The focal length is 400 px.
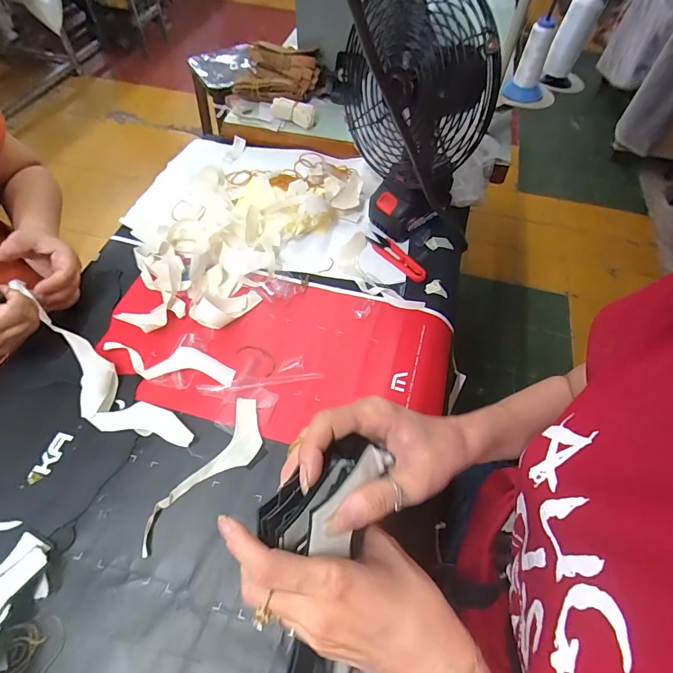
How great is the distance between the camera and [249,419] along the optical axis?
44.8 cm

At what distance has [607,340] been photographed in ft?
1.136

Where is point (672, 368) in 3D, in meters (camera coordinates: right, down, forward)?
(0.198, 0.019, 0.234)

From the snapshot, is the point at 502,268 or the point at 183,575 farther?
the point at 502,268

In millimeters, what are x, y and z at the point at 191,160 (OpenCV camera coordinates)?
(-262, -319, 738)

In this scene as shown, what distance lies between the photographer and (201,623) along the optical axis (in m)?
0.352

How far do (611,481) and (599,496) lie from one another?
0.039ft

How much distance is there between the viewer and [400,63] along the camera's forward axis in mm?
453

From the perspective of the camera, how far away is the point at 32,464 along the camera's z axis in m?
0.426

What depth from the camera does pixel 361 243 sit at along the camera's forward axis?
1.973ft

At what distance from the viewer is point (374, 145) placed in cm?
57.1

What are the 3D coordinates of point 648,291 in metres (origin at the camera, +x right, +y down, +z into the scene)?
(0.256, -0.037, 0.327)

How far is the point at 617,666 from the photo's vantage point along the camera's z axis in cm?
19.1

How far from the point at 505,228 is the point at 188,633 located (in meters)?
1.748

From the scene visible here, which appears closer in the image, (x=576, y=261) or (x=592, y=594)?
(x=592, y=594)

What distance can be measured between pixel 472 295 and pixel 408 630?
1.406 meters

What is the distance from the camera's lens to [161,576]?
1.213 ft

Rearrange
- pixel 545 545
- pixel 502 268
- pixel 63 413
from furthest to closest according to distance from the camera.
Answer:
pixel 502 268 > pixel 63 413 > pixel 545 545

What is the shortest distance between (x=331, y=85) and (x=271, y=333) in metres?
0.570

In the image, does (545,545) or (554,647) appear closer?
(554,647)

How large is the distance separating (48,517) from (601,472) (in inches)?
18.67

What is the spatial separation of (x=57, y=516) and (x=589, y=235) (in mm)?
1986

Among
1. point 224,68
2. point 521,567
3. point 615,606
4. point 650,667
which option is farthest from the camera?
point 224,68
